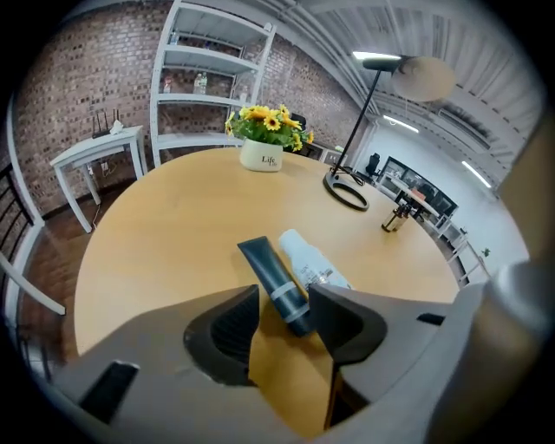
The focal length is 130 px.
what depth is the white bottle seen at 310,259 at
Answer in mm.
125

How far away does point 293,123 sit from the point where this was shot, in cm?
30

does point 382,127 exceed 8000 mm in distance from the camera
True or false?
False.

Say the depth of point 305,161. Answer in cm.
61

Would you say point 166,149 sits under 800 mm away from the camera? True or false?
False.

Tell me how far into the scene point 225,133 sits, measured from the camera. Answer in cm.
166

